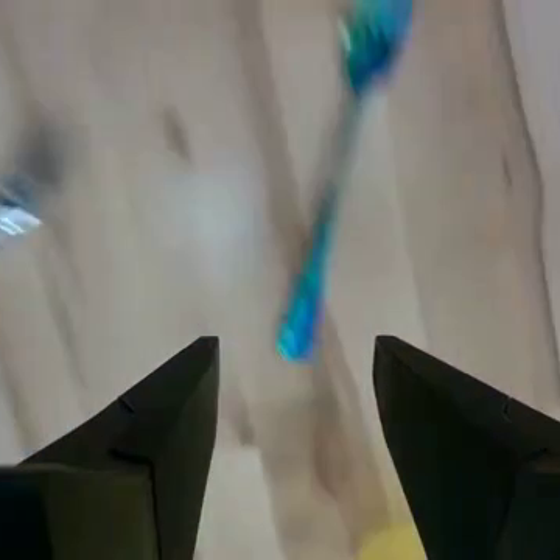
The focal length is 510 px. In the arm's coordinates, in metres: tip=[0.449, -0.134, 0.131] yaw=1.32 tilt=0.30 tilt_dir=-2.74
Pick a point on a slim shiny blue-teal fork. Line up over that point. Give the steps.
Slim shiny blue-teal fork: pixel (308, 287)
Spot straight below the gripper: (336, 285)
Gap right in the picture ≈ -0.012 m
Gap up in the picture ≈ -0.001 m
Picture right, in the arm's axes = (cos(yaw), sin(yaw)) = (cos(1.32), sin(1.32)) = (0.248, 0.969)
Picture up, in the arm's axes = (-sin(yaw), cos(yaw)) = (-0.969, 0.248)
Move = gap right * picture right + gap up * picture up = -0.012 * (0.248, 0.969) + (-0.001) * (-0.969, 0.248) = (-0.002, -0.012) m
Goal = tip + move = (0.449, -0.134) + (-0.002, -0.012) = (0.447, -0.146) m
Distance to move = sqrt((-0.002)^2 + (-0.012)^2) = 0.012 m
Lined up to begin with (within 0.02 m)? 0.012 < 0.02, so yes
